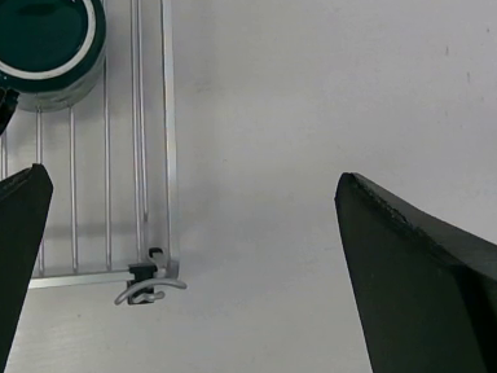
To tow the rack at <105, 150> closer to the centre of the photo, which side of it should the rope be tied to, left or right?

right

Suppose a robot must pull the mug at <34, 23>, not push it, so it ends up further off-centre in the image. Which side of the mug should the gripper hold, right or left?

left

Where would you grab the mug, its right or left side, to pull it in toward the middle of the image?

right

